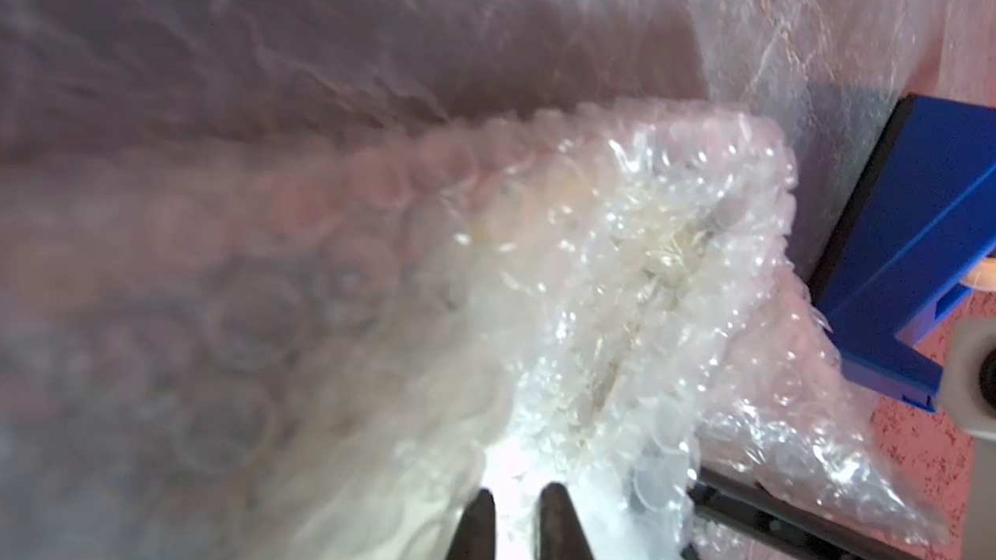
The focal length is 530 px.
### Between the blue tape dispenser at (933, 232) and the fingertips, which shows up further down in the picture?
The fingertips

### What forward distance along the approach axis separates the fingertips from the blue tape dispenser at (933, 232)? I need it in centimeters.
17.3 cm

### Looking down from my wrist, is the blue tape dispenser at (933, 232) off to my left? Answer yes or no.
No

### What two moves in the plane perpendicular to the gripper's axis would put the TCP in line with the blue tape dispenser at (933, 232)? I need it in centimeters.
Right 20.9 cm and down 4.3 cm

